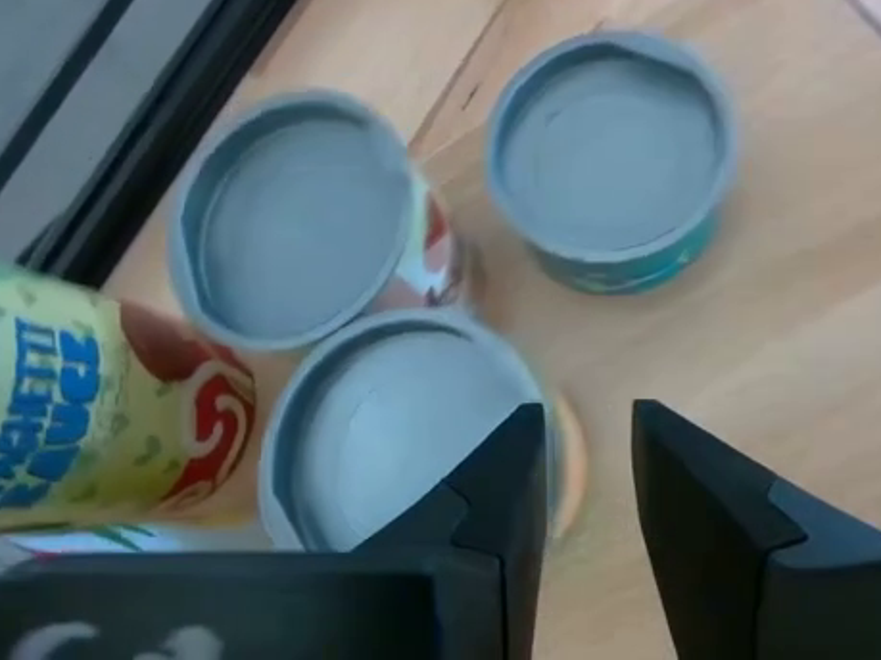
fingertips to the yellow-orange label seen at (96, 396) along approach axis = 3.2 centimeters
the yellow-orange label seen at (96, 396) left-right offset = 11.1 centimeters left
